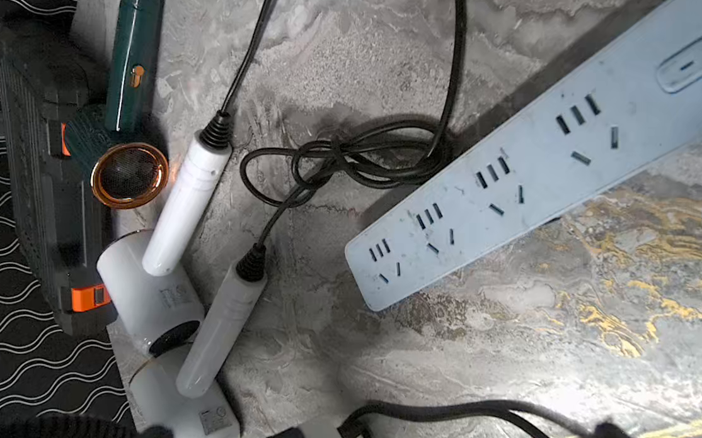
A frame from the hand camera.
The z-distance from the camera to the surface at <268, 284> is 389 millimeters.
The depth at the surface at <651, 74> is 138 millimeters.
Checking the surface at <385, 404> against the surface at <654, 99>, the one with less depth is the surface at <654, 99>.
